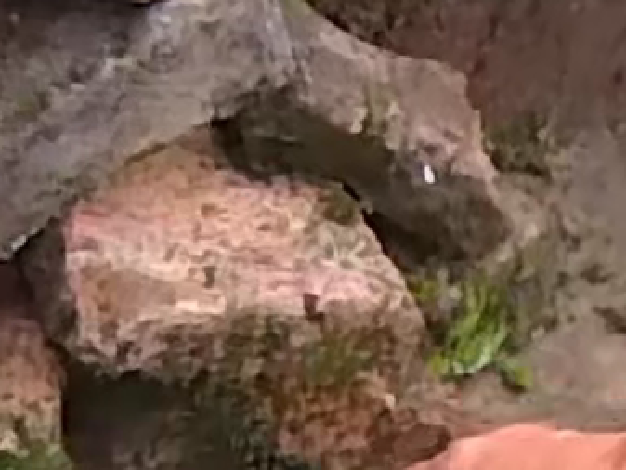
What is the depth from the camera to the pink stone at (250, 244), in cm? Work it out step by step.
Edge pixels: (31, 282), (391, 260)
True size parallel to the image plane ≈ 15.3 cm
Size in the image = sqrt((391 - 31)^2 + (282 - 260)^2) = 361 px
Focal length ≈ 1390 px
Depth = focal length * true size / size in the image = 1390 * 15.3 / 361 = 58.9 cm
